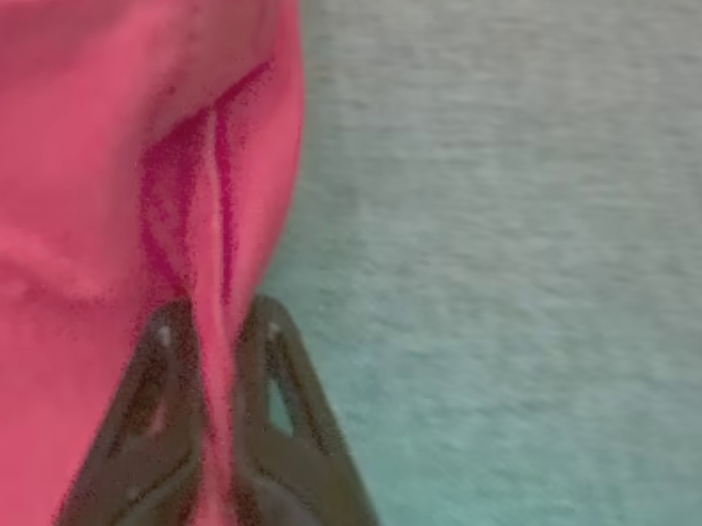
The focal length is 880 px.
### Checking: how far is the point at (358, 25) from my camera right now?
approximately 5 inches

### Given the point at (514, 232) and the point at (23, 386), return the one closer to the camera.
the point at (23, 386)

### Please report the distance between the lens and the point at (568, 305).
approximately 5 inches

### Distance of the point at (18, 468) relative to the point at (514, 232)?
approximately 3 inches

### Estimate the distance between the camera and the point at (18, 468).
approximately 4 inches

### Estimate how far from the lens the point at (624, 48) is.
approximately 6 inches

